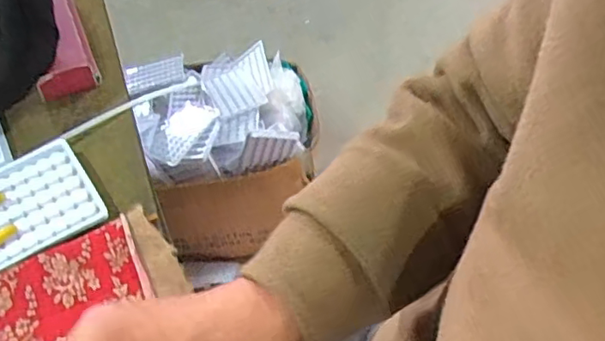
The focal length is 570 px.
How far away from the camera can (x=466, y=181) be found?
31.1 centimetres

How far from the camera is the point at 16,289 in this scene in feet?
1.232

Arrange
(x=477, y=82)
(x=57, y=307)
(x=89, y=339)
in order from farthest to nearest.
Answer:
(x=57, y=307), (x=477, y=82), (x=89, y=339)

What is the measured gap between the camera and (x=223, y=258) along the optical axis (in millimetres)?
1175

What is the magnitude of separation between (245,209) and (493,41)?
780 mm

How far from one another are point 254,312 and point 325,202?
6.8 cm

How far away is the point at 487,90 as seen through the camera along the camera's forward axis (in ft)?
1.015

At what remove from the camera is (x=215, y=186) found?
38.35 inches

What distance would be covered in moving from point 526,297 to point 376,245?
0.269 ft

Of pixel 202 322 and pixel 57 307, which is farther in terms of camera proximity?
pixel 57 307

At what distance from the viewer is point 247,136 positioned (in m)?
0.945

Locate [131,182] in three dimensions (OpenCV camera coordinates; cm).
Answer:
(-13.7, 1.0, 45.3)

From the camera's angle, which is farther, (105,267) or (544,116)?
(105,267)

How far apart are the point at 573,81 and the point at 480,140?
0.139 meters

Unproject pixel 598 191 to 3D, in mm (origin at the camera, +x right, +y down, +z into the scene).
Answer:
(89, 6, 179)

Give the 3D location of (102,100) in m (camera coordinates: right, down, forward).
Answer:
(-0.183, -0.064, 0.516)

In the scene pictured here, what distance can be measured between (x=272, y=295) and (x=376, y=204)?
70 millimetres

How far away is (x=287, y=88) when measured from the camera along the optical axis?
1051 millimetres

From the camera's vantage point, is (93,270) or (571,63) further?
(93,270)

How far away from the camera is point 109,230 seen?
0.403 metres

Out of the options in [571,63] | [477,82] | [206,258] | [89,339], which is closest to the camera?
[571,63]

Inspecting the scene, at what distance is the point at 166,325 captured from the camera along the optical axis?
0.834 ft

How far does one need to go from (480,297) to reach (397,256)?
0.191ft
